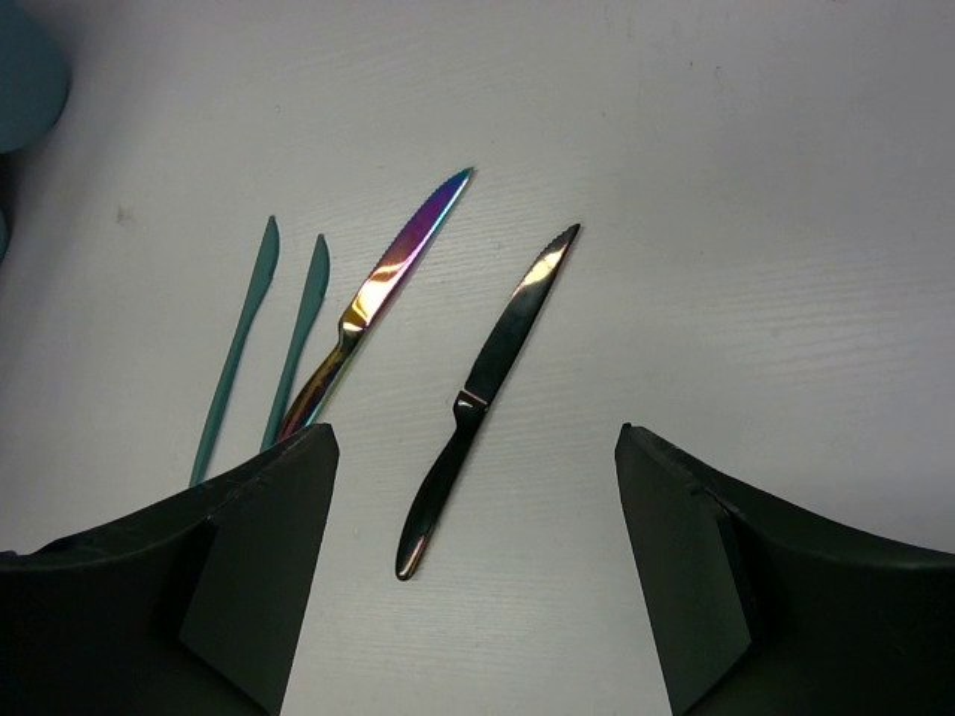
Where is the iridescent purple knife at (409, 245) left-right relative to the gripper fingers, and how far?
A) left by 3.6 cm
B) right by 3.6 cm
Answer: A
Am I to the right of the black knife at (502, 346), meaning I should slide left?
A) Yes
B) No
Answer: B
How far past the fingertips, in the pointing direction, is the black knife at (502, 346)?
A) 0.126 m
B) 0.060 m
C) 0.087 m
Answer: A
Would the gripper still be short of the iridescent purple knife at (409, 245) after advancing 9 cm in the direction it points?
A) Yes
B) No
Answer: A
